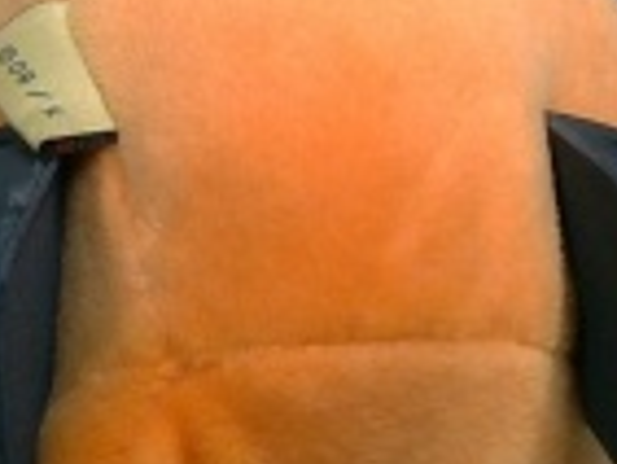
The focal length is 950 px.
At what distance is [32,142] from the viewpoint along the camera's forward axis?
0.285 feet

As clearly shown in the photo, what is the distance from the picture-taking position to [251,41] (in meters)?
0.09

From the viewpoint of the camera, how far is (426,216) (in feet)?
0.29

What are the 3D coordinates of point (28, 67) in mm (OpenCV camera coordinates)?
(-27, -16, 88)

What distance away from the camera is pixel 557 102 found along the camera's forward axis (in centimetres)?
10.2

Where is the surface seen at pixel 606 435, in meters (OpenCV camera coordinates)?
(0.026, 0.018, 0.089)

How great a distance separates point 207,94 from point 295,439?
31 mm

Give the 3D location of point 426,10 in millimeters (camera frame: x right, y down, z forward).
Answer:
(11, -22, 92)

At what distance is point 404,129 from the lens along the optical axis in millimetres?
89

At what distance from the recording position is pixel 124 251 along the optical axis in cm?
8.7

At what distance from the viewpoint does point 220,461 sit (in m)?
0.09

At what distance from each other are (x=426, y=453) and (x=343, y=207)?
0.074 feet

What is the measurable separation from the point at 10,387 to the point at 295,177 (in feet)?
0.10

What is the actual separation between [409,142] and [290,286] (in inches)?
0.68

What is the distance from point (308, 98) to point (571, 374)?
35mm

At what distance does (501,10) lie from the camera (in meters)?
0.10

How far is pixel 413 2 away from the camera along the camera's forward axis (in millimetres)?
92
